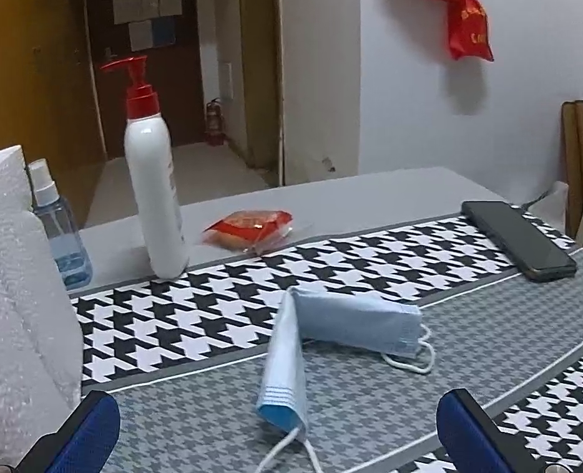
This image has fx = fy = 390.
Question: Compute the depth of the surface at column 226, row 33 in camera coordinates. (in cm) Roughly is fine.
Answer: 290 cm.

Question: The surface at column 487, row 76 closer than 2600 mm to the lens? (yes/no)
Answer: Yes.

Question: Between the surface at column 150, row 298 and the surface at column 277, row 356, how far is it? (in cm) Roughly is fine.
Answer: 16 cm.

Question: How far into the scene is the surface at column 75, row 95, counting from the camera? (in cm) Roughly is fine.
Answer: 235 cm.

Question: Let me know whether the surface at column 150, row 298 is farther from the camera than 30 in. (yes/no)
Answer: No.

